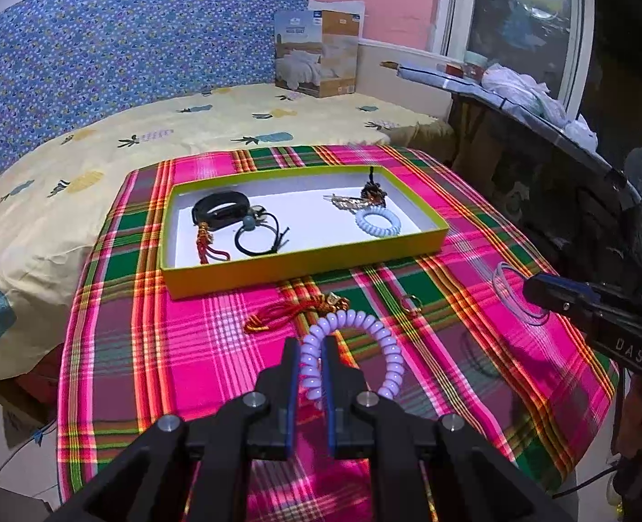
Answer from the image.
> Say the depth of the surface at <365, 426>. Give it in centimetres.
Somewhere near 6.7 cm.
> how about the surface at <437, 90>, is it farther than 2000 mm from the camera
no
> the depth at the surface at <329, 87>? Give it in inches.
Approximately 51.4 in.
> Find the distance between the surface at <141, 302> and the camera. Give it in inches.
It's 7.7 in away.
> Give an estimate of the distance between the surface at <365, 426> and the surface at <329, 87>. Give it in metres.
Straight line: 1.586 m.
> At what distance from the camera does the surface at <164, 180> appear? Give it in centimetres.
That's 35.2 cm.
